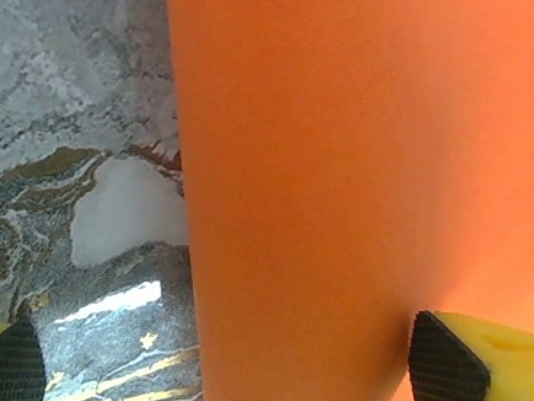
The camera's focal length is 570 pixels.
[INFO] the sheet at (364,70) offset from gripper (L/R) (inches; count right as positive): 0.9
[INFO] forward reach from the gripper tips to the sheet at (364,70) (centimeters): 1.8
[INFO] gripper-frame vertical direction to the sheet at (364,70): up
